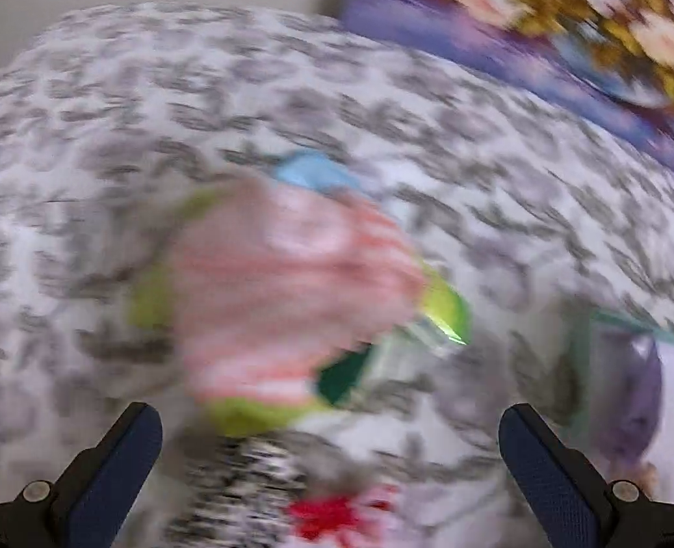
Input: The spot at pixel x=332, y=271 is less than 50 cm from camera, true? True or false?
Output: True
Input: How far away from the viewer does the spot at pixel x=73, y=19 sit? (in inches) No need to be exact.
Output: 17
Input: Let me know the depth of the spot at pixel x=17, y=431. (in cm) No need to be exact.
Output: 19
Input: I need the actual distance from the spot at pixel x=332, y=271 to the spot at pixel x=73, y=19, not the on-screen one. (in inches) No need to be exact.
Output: 25
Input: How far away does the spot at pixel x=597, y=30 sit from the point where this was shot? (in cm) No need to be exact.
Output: 30
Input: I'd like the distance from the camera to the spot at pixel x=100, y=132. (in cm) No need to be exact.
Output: 32
